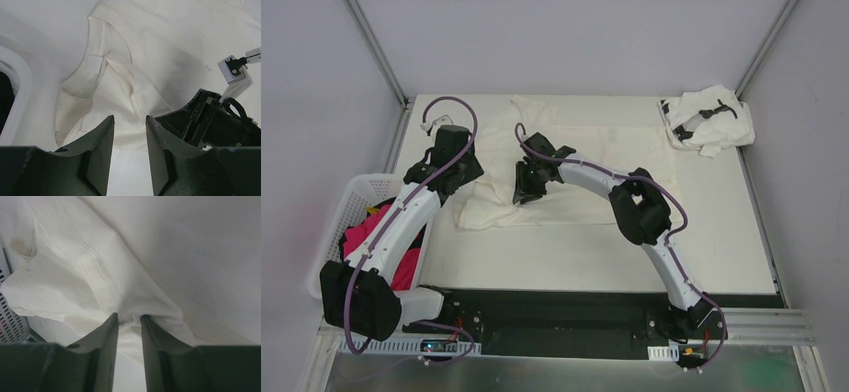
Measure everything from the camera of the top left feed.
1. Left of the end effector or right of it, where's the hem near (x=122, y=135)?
left
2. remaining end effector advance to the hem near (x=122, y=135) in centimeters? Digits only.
6.4
